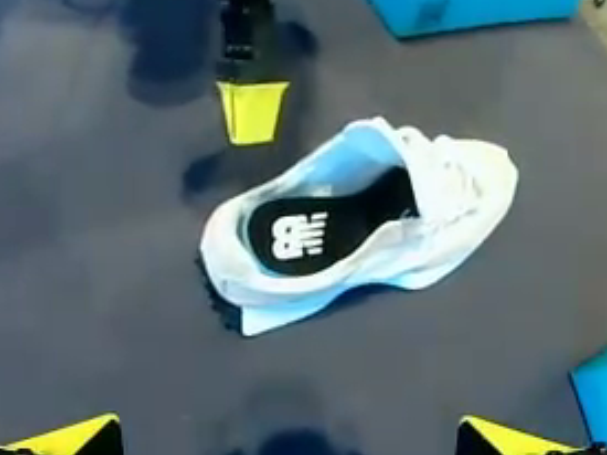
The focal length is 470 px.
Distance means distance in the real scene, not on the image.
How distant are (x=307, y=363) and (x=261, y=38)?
0.26 meters

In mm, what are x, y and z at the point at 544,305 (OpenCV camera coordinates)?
(231, 72, 400)

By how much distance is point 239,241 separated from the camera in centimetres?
29.7

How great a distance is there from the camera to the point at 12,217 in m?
0.41

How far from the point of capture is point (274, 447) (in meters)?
0.35

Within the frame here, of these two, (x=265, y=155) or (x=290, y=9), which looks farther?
(x=290, y=9)

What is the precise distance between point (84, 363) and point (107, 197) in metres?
0.16

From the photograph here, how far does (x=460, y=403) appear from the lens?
14.36 inches

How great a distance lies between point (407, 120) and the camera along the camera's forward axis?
46.9 centimetres

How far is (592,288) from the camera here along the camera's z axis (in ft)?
1.34

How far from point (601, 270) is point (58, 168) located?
578 mm

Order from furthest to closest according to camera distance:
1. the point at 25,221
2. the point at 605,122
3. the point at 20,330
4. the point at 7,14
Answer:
the point at 7,14 → the point at 605,122 → the point at 25,221 → the point at 20,330

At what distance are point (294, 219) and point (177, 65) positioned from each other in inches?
10.17

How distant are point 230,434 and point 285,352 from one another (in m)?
0.08

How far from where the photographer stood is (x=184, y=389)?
0.36 meters

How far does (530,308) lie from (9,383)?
49.5cm

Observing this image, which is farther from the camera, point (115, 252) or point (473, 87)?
point (473, 87)

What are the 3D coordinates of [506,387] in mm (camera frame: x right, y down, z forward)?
(183, 140, 371)

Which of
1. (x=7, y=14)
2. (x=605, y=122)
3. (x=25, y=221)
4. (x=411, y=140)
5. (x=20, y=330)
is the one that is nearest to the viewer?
(x=411, y=140)

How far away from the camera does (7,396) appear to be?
347 mm

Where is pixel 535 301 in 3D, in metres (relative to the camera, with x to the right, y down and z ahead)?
(0.222, 0.068, 0.401)

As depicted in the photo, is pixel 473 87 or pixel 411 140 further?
pixel 473 87

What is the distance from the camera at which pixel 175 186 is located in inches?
16.96
